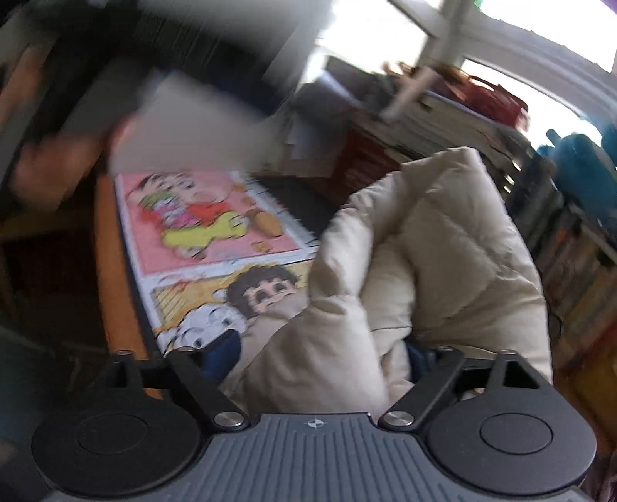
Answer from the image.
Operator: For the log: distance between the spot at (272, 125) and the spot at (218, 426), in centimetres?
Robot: 56.7
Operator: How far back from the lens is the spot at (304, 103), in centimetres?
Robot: 52.0
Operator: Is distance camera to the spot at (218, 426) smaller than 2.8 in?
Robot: yep
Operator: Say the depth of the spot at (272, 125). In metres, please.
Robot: 0.519
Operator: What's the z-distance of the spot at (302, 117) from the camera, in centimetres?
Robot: 54.2
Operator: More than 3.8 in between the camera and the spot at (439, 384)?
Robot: nope
